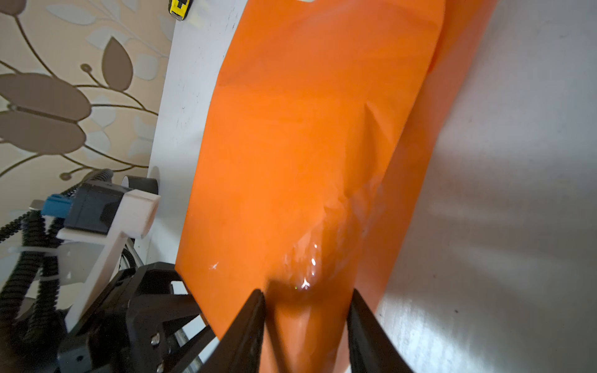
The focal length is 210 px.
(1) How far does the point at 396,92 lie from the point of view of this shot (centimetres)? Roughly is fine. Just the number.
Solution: 8
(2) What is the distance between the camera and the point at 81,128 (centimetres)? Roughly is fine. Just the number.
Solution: 49
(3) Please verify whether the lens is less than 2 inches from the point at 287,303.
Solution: No
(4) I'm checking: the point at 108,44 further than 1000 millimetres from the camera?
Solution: No
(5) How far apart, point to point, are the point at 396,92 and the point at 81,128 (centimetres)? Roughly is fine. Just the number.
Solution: 69
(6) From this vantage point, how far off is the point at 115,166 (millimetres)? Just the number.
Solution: 537
